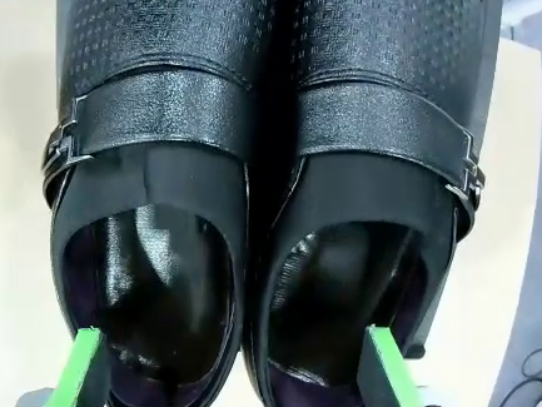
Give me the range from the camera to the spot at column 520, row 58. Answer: 305 mm
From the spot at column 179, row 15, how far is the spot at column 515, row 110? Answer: 279 mm
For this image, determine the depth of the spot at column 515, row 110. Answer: 309 mm
